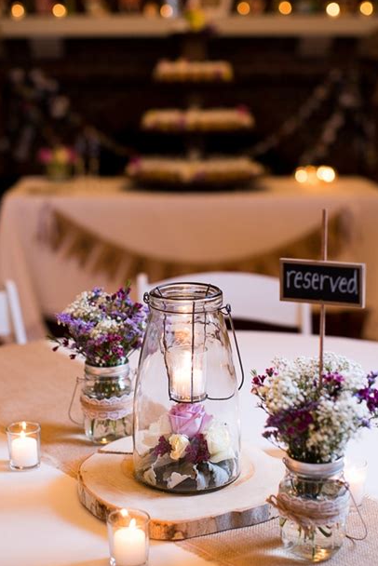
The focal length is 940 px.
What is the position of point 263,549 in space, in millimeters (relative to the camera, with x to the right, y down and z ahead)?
(91, 327, 1151)

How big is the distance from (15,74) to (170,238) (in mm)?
2504

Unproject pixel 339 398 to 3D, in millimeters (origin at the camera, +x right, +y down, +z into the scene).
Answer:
(174, 135, 1089)

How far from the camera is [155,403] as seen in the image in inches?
50.3

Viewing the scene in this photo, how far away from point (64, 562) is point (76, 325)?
1.33 ft

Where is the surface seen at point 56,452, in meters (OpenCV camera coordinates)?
(-0.21, 0.27, 1.46)

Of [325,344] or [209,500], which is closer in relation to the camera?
[209,500]

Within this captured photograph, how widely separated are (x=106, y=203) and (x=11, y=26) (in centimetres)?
226

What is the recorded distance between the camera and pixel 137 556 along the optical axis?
1.11 m

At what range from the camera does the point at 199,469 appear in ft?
4.06

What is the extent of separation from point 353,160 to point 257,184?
1808 mm

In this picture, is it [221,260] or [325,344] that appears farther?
[221,260]

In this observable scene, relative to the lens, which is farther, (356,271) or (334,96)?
(334,96)

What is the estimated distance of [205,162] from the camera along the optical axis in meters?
4.39

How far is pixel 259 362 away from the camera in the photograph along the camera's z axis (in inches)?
75.2

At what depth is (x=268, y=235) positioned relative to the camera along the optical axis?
4.08m

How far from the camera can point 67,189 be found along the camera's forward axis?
4404mm

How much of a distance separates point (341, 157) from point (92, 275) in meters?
2.57

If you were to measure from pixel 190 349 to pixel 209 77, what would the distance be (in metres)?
3.30

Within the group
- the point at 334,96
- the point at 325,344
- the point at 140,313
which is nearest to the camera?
the point at 140,313

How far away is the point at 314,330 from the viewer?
4185mm

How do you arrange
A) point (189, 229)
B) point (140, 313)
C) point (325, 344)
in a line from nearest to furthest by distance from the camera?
1. point (140, 313)
2. point (325, 344)
3. point (189, 229)

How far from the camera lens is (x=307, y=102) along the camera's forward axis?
6077 millimetres
